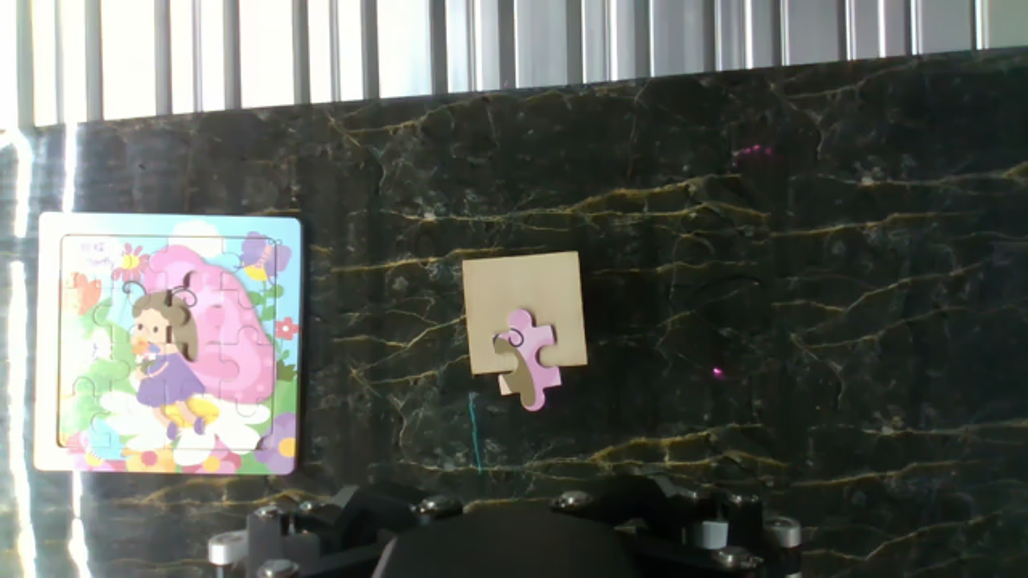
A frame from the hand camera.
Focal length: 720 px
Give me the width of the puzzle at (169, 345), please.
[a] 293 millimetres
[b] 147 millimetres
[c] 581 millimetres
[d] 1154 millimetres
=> [b] 147 millimetres
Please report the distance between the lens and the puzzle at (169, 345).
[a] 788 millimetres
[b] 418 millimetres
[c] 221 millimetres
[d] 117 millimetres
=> [b] 418 millimetres
